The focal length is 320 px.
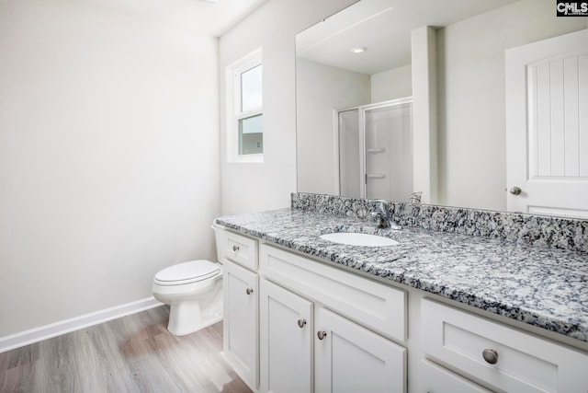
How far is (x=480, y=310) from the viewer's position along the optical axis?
28.6 inches

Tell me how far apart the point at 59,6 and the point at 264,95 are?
58.9 inches

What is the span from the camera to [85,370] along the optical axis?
186 cm

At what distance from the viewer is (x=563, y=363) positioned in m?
0.61

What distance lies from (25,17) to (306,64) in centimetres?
186

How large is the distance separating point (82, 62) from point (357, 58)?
6.43ft

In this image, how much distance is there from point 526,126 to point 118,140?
8.39ft

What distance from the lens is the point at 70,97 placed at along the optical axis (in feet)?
7.45

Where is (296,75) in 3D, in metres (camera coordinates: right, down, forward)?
(0.02, -0.79, 2.11)

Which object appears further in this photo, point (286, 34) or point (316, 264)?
point (286, 34)

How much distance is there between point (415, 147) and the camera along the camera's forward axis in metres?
1.46

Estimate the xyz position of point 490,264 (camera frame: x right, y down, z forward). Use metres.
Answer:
(0.55, 0.19, 0.90)

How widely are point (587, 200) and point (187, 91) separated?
2.73 metres

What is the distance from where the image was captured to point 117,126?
246cm

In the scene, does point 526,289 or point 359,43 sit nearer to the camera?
point 526,289

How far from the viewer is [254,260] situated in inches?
59.9

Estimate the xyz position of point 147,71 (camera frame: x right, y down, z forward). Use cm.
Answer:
(-117, -100, 258)

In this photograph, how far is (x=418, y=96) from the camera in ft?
4.71

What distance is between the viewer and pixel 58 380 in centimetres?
177

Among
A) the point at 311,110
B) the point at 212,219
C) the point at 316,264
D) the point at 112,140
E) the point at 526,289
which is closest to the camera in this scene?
the point at 526,289

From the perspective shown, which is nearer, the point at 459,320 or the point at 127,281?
the point at 459,320

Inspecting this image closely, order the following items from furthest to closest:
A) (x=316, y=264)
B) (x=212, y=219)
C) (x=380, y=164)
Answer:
(x=212, y=219)
(x=380, y=164)
(x=316, y=264)

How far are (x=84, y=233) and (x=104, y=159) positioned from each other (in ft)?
1.84
